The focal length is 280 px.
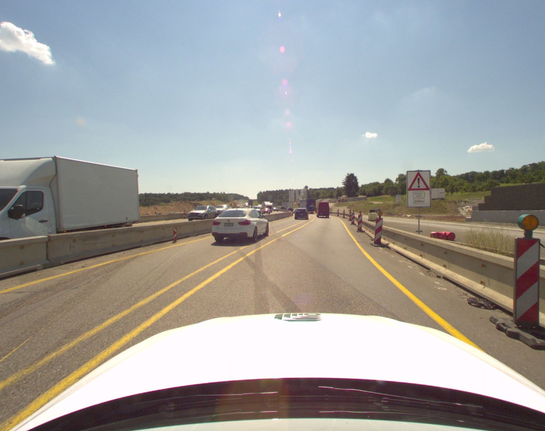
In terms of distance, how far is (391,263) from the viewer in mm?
7771

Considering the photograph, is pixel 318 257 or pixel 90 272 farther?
pixel 318 257

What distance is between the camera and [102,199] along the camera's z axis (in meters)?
11.2

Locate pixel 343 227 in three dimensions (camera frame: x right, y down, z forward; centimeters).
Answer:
(608, 98, 2341)

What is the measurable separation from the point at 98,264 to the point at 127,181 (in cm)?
581

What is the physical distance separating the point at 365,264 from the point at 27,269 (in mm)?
8202

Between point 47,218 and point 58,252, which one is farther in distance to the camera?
point 47,218

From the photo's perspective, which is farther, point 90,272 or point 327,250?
point 327,250

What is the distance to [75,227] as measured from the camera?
32.7 ft

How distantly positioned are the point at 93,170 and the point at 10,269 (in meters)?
4.97

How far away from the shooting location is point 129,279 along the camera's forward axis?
248 inches

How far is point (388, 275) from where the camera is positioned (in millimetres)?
6304

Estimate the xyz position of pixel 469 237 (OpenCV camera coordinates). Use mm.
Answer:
(5351, 596, 7277)

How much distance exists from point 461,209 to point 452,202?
13.2ft

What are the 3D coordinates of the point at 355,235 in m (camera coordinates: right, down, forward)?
(4.85, 1.16, 16.06)

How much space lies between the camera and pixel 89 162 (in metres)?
10.5

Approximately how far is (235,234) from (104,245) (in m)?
4.22

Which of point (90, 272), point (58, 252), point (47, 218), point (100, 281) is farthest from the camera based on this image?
point (47, 218)

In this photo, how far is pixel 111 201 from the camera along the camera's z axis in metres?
11.7

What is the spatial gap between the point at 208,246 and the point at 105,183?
4622 mm

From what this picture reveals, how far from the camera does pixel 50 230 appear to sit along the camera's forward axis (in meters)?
9.22

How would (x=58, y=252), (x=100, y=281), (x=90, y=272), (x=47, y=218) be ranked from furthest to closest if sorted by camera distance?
(x=47, y=218), (x=58, y=252), (x=90, y=272), (x=100, y=281)

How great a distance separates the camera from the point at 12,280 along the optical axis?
6.39 meters
